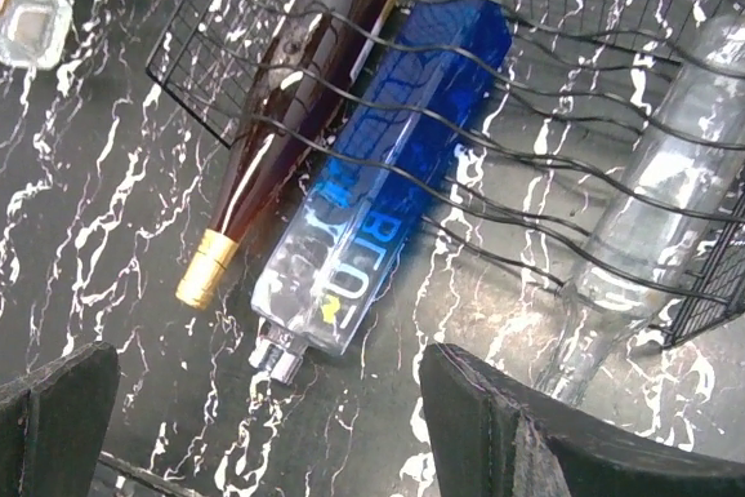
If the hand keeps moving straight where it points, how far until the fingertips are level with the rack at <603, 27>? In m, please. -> The approach depth from the fingertips to the rack at <603, 27> is about 0.339 metres.
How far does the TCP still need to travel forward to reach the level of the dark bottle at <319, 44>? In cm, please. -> The forward distance from the fingertips along the gripper's pointing direction to the dark bottle at <319, 44> is 32.9 centimetres.
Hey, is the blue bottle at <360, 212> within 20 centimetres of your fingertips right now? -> No
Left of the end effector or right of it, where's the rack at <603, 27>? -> With respect to the fingers, the rack at <603, 27> is located on the right.
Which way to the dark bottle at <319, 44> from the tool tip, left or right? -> Aligning the TCP with the dark bottle at <319, 44> requires a shift to the right.
